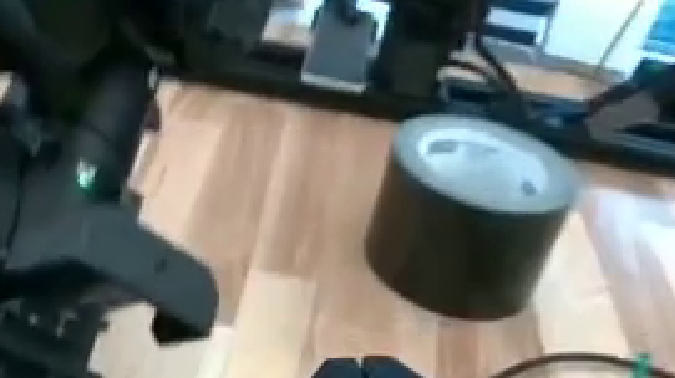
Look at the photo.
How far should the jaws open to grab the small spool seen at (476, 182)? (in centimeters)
9.8

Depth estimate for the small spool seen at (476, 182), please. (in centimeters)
44.1

